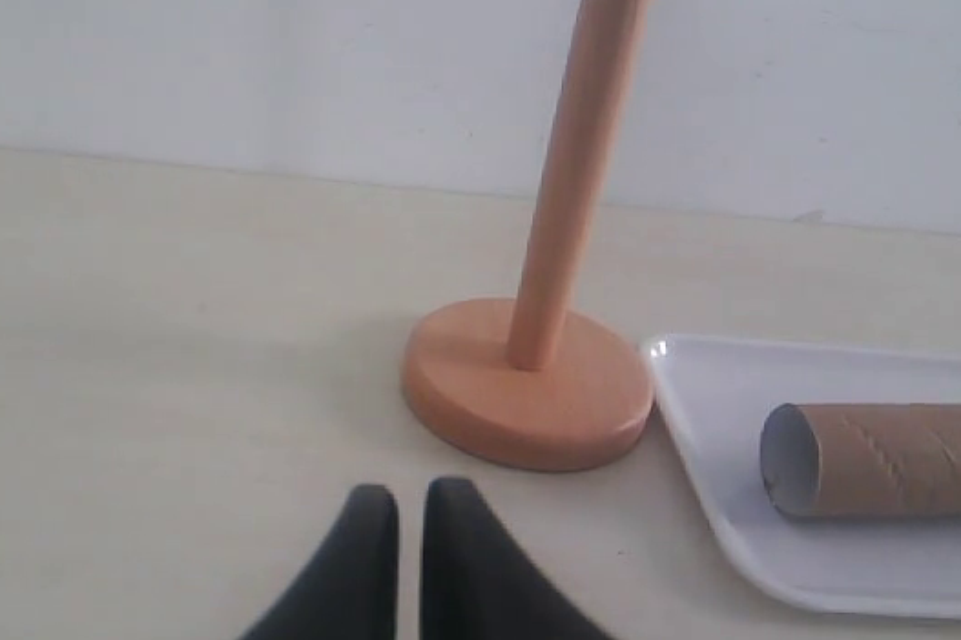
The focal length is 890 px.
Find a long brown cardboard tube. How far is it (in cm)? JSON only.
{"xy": [834, 460], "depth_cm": 36.5}
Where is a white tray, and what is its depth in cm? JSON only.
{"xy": [898, 569], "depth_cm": 37.6}
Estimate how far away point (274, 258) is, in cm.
55.5
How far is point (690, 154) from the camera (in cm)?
67.1
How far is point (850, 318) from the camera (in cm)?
57.5
